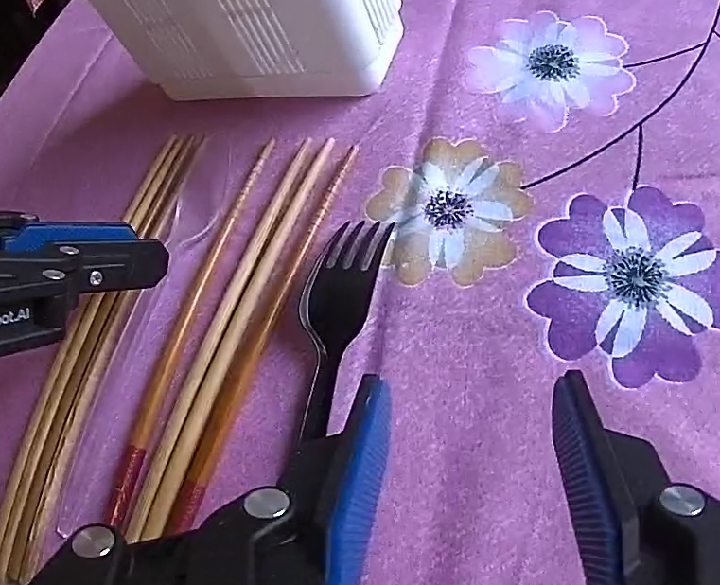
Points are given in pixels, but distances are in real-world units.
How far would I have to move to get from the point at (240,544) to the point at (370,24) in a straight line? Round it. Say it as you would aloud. twenty-one centimetres
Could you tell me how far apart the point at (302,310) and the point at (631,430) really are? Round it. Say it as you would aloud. twelve centimetres
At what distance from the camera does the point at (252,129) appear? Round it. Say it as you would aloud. twenty-seven centimetres
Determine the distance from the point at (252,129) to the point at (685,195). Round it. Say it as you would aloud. twenty centimetres
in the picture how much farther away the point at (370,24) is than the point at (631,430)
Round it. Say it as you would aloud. seven centimetres
